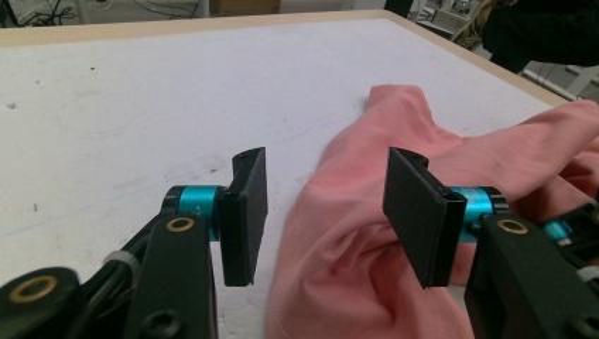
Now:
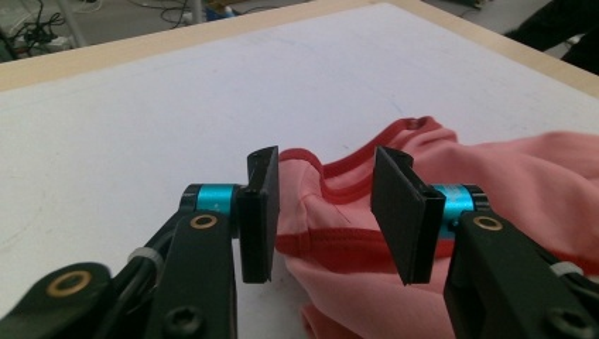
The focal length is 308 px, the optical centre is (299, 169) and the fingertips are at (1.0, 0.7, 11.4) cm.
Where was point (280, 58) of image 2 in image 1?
[302, 46]
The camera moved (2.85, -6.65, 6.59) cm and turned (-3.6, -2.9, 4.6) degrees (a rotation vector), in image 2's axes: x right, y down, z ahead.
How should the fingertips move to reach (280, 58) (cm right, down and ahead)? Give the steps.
Match in image 1: (302, 46)
Lens distortion: small
Corrected for the turn = (302, 46) rotated by (3.6, 2.9, -4.6) degrees = (307, 22)
Disparity in y = 22 − 58 = -36 px
Pixels from centre = 22 − 169 = -147 px
Depth = (focal length × move down − pixels from centre × move ahead) ÷ disparity = (308 × (-6.65) − (-147) × 6.59) ÷ (-36) = (-2048.2 − (-968.73)) ÷ (-36) = -1079.47 ÷ (-36) = 30.0 cm
Right of the camera = (x − centre x) × depth ÷ focal length = (280 − 299) × 30.0 ÷ 308 = -1.9 cm
Down from the camera = (y − centre y) × depth ÷ focal length = (58 − 169) × 30.0 ÷ 308 = -10.8 cm
Offset = (right, down, depth) − fingertips = (-1.9, -10.8, 30.0) − (1.0, 0.7, 11.4) = (-2.9, -11.5, 18.6) cm
Between the fingers? no
